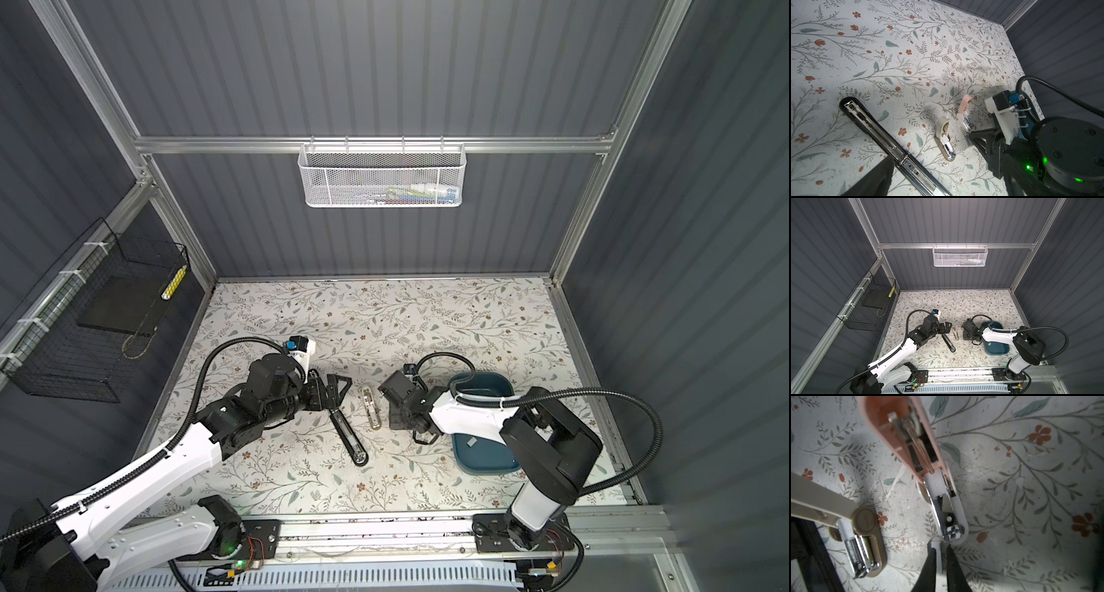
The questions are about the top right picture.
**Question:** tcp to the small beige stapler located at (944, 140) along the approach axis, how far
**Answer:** 0.122 meters

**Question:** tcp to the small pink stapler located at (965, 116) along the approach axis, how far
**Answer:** 0.187 meters

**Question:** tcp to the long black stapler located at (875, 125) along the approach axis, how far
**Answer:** 0.095 meters

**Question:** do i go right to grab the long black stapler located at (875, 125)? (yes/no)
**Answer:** no

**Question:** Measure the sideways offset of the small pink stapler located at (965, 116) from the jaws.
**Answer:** right: 0.052 meters

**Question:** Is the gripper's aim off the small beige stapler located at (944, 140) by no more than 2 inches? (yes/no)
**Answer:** no

